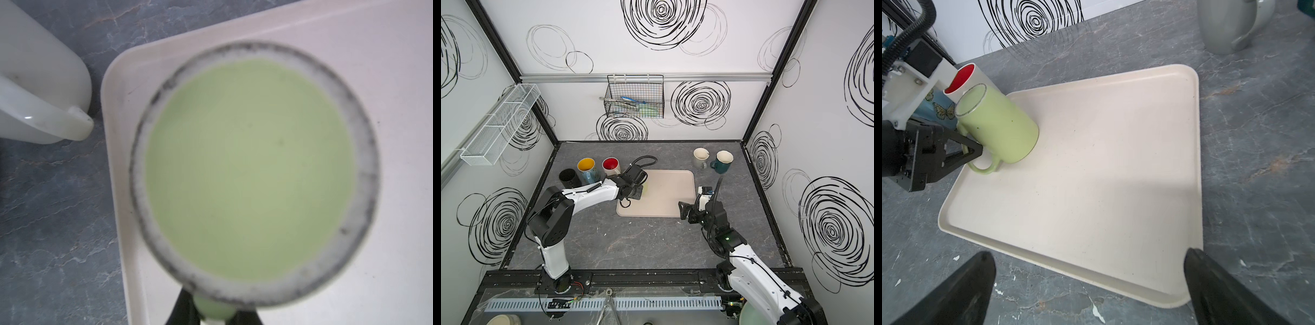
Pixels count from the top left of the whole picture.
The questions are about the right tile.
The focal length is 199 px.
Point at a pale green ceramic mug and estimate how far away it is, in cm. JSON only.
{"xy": [1000, 124], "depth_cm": 28.9}
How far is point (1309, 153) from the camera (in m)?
0.182
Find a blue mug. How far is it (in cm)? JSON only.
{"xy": [940, 110], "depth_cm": 43.9}
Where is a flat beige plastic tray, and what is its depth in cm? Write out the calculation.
Location: (1088, 170)
Edges: (1058, 272), (1128, 72)
Size in pixels = √((1128 − 1058)² + (272 − 72)²) = 212 px
True size ≈ 27.5 cm
Depth = focal length × true size ÷ size in pixels = 199 × 27.5 ÷ 212 = 25.8 cm
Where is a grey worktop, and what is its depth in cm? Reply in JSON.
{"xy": [1271, 153], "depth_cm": 19.3}
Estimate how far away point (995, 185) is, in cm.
32.5
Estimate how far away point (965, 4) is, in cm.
59.7
